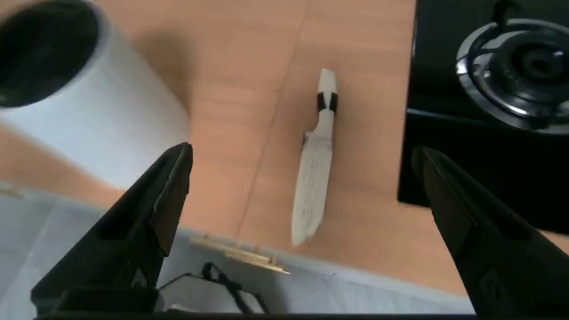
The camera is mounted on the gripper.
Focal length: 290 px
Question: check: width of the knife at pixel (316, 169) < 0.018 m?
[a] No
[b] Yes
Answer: a

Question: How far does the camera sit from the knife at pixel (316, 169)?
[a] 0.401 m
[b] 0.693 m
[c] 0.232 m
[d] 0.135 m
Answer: a

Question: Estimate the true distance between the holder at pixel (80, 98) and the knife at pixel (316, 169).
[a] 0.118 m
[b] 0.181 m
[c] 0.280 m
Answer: c

